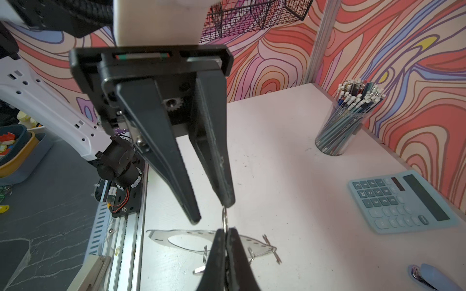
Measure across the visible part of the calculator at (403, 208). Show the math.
Physical size ≈ 12.7 cm
Endpoints: (397, 173), (407, 231)
Size in pixels = sqrt((407 - 397)^2 + (231 - 173)^2) = 59 px
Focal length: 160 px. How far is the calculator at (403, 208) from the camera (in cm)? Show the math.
Depth = focal length * physical size / size in pixels = 160 * 12.7 / 59 = 34.4 cm
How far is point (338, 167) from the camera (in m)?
0.46
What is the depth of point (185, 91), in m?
0.12
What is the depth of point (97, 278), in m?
0.34
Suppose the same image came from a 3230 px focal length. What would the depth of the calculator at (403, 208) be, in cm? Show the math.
Depth = focal length * physical size / size in pixels = 3230 * 12.7 / 59 = 695.3 cm
